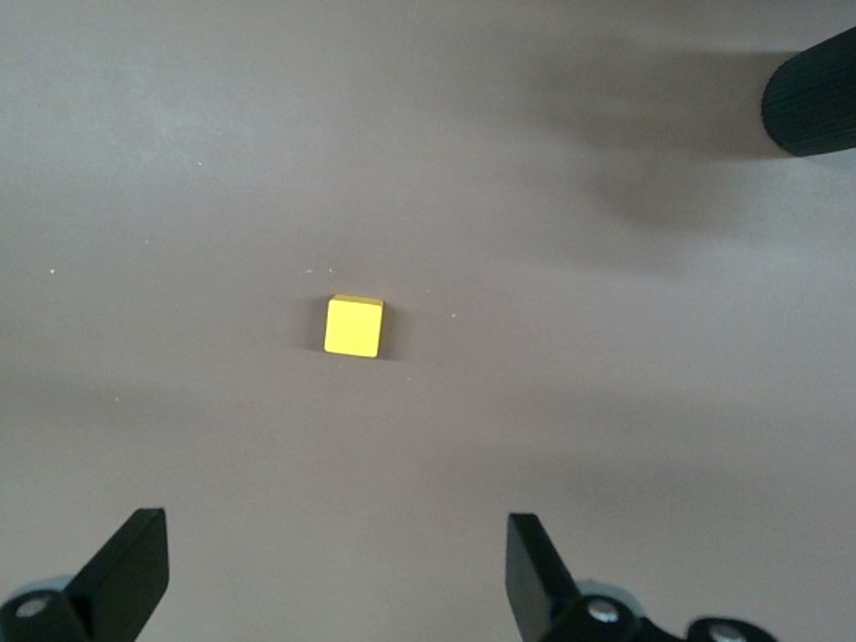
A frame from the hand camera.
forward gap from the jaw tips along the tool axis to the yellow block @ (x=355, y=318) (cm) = 38.1
